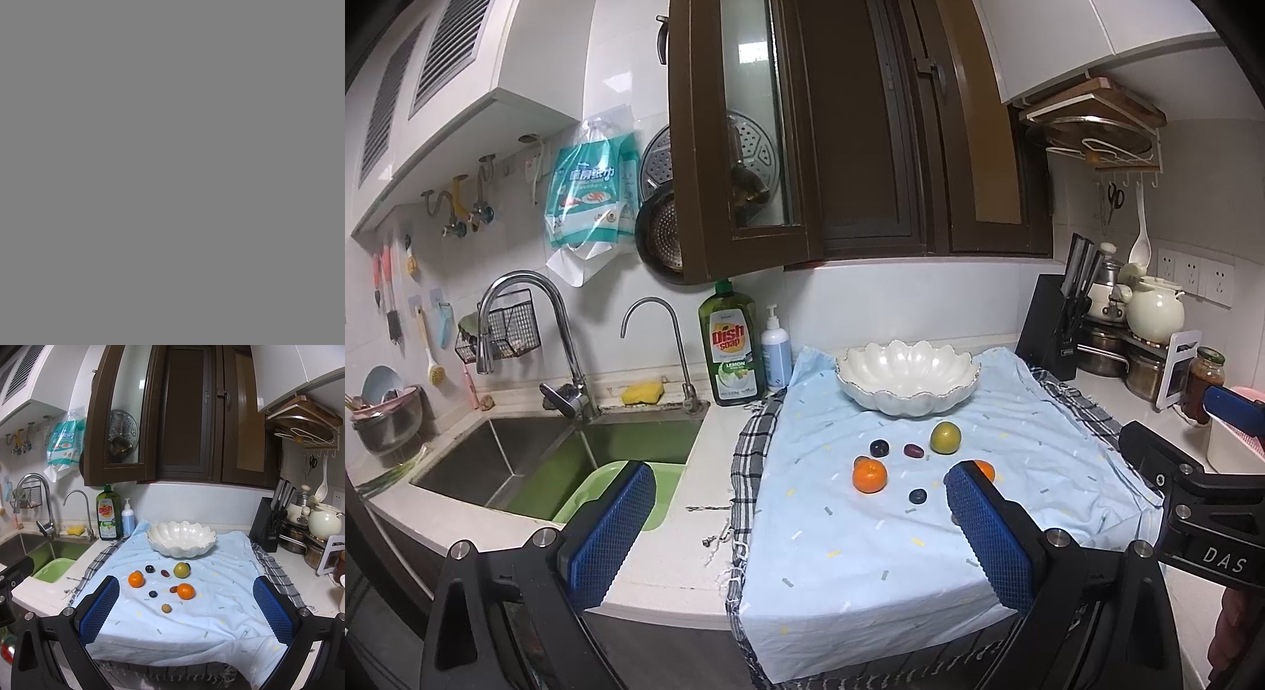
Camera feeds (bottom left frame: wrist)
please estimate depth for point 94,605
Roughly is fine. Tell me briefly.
The distance between the lens and point 94,605 is 7 cm.
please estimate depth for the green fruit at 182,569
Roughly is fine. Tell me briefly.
The distance between the lens and the green fruit at 182,569 is 46 cm.
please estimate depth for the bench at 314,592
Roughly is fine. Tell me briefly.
The distance between the lens and the bench at 314,592 is 34 cm.
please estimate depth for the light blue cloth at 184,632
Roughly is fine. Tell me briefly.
The distance between the lens and the light blue cloth at 184,632 is 28 cm.
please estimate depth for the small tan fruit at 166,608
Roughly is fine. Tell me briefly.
The distance between the lens and the small tan fruit at 166,608 is 34 cm.
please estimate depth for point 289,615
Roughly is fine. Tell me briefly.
The distance between the lens and point 289,615 is 5 cm.
